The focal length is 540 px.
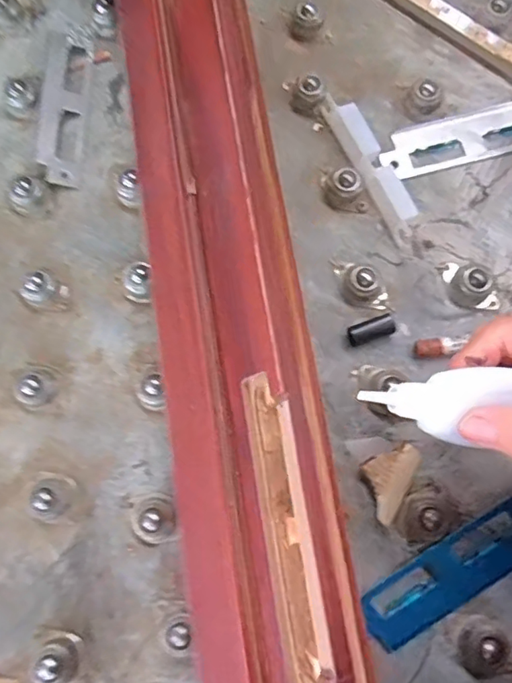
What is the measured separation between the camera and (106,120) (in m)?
0.43

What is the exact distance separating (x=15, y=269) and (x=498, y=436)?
342mm

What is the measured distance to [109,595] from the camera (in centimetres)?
34.1

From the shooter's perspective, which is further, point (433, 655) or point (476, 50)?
point (476, 50)

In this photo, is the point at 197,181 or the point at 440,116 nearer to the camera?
the point at 197,181

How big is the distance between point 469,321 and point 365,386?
0.294ft

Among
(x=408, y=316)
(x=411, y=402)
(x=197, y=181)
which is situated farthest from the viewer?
(x=408, y=316)

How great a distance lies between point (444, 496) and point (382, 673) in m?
0.11

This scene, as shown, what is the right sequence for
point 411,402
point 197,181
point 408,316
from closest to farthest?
point 411,402
point 197,181
point 408,316

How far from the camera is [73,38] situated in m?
0.44

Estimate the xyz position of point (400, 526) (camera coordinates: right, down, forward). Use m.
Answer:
(0.094, 0.120, 0.349)

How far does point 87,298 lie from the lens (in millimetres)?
390

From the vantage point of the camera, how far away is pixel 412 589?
0.34 metres

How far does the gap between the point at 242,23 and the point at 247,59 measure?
0.077ft

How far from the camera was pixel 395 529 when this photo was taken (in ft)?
1.14

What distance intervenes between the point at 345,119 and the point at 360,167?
0.126ft

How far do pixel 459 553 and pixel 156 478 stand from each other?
202mm

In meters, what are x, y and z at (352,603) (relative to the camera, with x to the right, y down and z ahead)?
(0.041, 0.111, 0.228)

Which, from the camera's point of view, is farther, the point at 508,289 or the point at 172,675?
the point at 508,289

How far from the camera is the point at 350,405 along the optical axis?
36.4cm

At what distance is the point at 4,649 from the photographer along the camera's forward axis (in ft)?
1.11

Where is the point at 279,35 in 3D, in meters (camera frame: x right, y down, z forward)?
(0.020, -0.251, 0.440)

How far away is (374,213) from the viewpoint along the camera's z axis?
40.0cm
